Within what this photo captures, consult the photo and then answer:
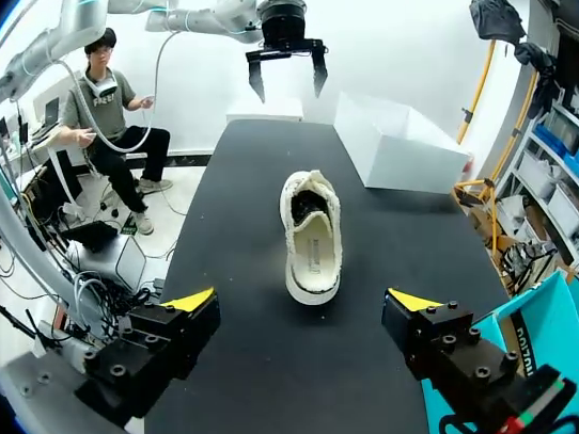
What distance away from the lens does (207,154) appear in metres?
1.76

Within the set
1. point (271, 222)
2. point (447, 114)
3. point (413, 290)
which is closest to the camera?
point (413, 290)

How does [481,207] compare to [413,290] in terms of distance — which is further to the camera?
[481,207]

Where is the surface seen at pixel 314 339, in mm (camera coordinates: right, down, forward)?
(31, 162, 264)

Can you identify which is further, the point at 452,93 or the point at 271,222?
the point at 452,93

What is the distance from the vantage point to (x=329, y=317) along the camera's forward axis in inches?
11.35

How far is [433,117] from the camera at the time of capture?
149.0 centimetres

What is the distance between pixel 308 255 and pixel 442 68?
6.146 ft

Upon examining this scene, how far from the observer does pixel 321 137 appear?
0.69m

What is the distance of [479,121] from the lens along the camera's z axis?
1.45m

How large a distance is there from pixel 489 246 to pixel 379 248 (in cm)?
191.1

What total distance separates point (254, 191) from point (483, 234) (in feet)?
6.77

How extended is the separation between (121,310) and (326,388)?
40.39 inches

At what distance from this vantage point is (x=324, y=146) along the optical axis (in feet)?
2.11

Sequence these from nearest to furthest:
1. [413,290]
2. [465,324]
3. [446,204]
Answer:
1. [465,324]
2. [413,290]
3. [446,204]

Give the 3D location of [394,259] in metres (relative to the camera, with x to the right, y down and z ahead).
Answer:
(0.187, 0.077, 0.366)

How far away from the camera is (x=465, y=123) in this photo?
3.399ft

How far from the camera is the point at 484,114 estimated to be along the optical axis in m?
1.36

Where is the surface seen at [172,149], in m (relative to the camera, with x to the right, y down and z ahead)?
(-1.031, -0.583, 1.719)

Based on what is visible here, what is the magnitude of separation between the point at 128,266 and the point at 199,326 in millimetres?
1069

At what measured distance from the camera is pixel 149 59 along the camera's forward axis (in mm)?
1110

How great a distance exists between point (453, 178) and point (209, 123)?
1.66 m

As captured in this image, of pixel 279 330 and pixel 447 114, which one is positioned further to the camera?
pixel 447 114
